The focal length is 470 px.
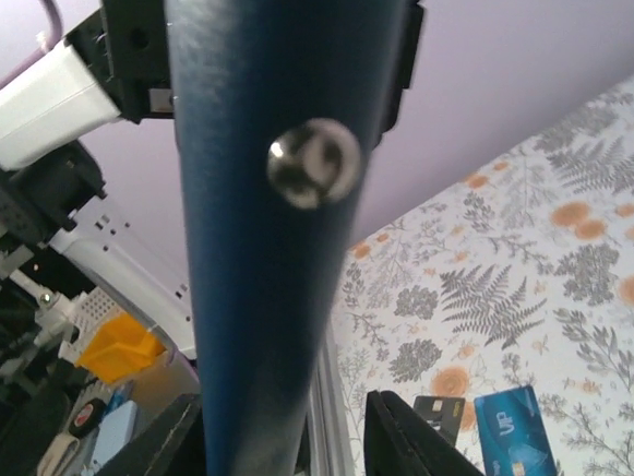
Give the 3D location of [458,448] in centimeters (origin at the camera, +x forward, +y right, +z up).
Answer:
(42.3, 12.6, -18.8)

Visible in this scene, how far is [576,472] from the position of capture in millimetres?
358

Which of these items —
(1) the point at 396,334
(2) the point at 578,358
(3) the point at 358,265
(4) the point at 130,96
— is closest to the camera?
(4) the point at 130,96

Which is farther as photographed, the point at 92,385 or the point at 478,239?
the point at 92,385

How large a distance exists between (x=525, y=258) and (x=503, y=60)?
32.8 cm

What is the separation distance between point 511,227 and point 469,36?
0.955ft

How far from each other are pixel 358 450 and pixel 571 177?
42.4 cm

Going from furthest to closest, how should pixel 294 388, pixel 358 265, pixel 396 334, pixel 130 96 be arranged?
pixel 358 265 > pixel 396 334 > pixel 130 96 > pixel 294 388

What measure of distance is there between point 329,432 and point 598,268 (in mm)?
328

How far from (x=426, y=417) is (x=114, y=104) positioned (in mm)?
394

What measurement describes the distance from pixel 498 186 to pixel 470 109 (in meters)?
0.137

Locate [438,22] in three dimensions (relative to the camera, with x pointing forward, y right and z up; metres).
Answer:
(0.680, 0.170, 0.304)

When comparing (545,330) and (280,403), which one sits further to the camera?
(545,330)

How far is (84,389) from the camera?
99.6 cm

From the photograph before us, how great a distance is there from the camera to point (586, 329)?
1.452 ft

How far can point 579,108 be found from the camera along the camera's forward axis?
28.22 inches

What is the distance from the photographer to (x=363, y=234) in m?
0.827

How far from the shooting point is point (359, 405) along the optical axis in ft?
1.726

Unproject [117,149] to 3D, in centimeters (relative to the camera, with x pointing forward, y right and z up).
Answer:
(73.0, -32.0, 14.2)

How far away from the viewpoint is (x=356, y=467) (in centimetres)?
46.6

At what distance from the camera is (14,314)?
3.288 m

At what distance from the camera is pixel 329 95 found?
4.0 cm

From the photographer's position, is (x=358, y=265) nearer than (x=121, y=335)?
Yes
